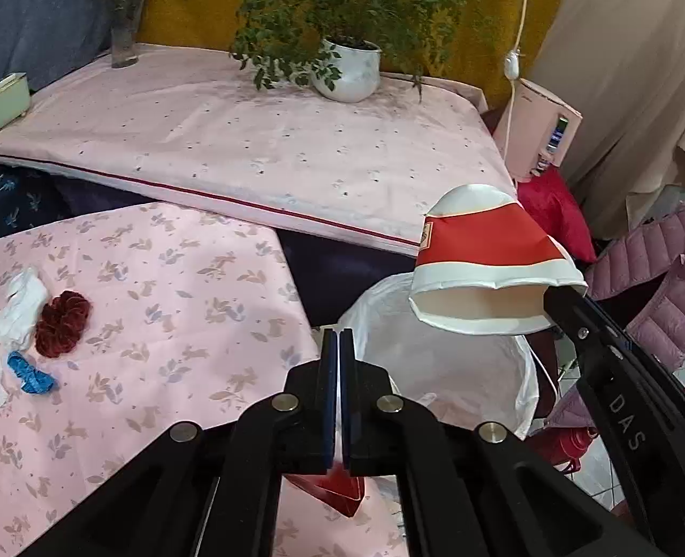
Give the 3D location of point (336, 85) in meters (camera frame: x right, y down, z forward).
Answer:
(-0.011, -0.414, 0.623)

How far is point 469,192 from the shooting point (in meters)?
0.178

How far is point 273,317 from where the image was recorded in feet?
1.154

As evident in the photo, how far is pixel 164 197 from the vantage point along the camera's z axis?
420mm

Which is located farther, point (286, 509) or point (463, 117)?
point (463, 117)

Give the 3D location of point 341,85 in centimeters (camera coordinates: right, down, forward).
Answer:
(-0.1, -41.4, 62.3)

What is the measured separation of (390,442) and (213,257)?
0.362 meters

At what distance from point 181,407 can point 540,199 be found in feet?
2.793

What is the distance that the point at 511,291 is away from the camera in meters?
0.147

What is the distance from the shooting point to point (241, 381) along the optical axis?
30.2 centimetres

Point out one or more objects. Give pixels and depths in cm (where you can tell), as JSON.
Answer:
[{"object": "pale pink sheet", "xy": [251, 150], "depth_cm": 48.7}, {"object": "white pot", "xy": [348, 70], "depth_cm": 59.7}, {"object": "pink leaf-print cloth", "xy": [166, 290], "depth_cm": 34.5}, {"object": "flat red glossy packet", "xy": [337, 490]}]

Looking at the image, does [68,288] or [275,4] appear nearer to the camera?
[68,288]

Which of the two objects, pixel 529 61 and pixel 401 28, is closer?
pixel 401 28

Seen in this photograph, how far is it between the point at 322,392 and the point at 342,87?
69.9cm

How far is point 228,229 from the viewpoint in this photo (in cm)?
42.1

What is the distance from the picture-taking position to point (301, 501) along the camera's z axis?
241 millimetres

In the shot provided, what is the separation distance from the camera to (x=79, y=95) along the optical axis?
0.558 m

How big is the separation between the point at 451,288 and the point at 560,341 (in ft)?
4.412
